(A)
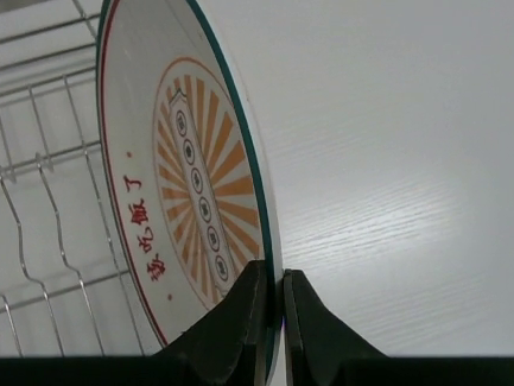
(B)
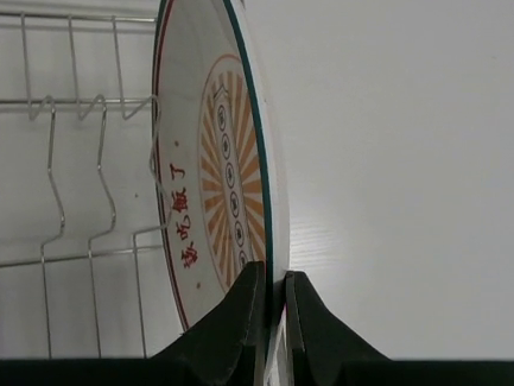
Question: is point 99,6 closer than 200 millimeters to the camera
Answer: no

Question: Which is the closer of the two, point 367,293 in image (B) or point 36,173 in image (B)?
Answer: point 36,173 in image (B)

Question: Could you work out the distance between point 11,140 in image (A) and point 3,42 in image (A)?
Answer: 91 millimeters

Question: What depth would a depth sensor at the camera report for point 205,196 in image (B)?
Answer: 219 millimeters

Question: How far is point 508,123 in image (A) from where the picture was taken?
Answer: 417 millimeters

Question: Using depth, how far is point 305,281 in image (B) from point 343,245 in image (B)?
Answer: 289 millimeters

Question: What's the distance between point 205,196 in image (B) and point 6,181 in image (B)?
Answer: 193 millimeters

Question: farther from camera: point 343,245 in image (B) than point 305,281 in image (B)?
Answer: yes

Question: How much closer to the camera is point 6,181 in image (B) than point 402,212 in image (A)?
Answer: 68 millimeters

